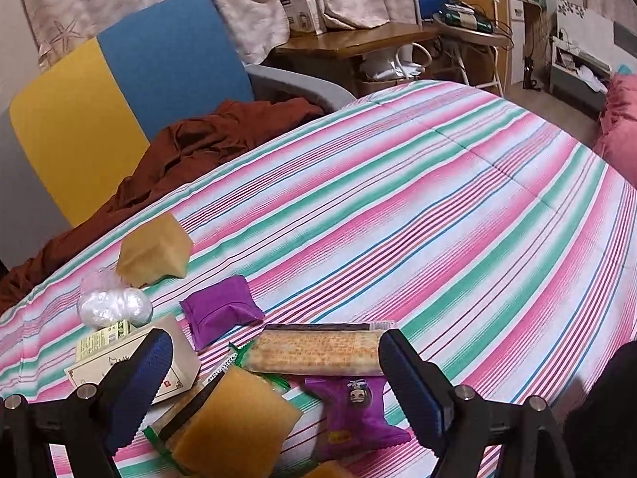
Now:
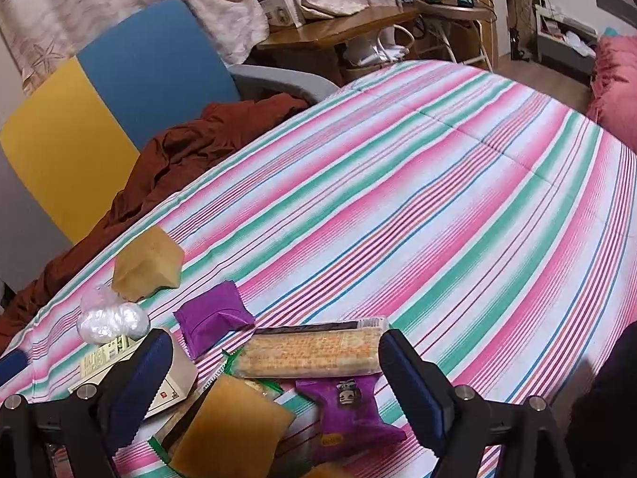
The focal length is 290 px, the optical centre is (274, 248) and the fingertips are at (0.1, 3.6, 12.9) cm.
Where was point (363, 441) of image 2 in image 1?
[369, 441]
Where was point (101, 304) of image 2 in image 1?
[103, 287]
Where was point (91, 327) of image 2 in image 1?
[92, 309]
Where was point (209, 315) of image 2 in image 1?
[219, 307]
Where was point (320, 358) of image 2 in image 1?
[334, 356]
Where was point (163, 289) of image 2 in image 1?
[169, 278]
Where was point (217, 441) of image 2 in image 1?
[223, 434]
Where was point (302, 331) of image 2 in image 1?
[314, 330]
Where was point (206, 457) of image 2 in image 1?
[208, 453]
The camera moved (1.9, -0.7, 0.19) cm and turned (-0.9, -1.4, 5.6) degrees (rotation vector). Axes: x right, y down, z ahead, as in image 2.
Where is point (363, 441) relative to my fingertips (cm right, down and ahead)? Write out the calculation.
In image 1: (369, 441)
Lens distortion: too large to triangulate
Estimated depth ≈ 13.5 cm
Right of the camera ≈ 5.2 cm
Down from the camera ≈ 11.2 cm
Offset = (right, down, depth) - fingertips = (5.2, 11.2, 13.5) - (0.1, 3.6, 12.9) = (5.1, 7.6, 0.6) cm
Would the fingertips close on that exact spot? no
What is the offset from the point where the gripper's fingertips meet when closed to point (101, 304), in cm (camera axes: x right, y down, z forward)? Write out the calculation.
In image 1: (103, 287)
Lens distortion: too large to triangulate
Estimated depth ≈ 29.1 cm
Right of the camera ≈ -20.3 cm
Down from the camera ≈ 6.6 cm
Offset = (right, down, depth) - fingertips = (-20.3, 6.6, 29.1) - (0.1, 3.6, 12.9) = (-20.4, 3.0, 16.2) cm
Would the fingertips close on that exact spot? no
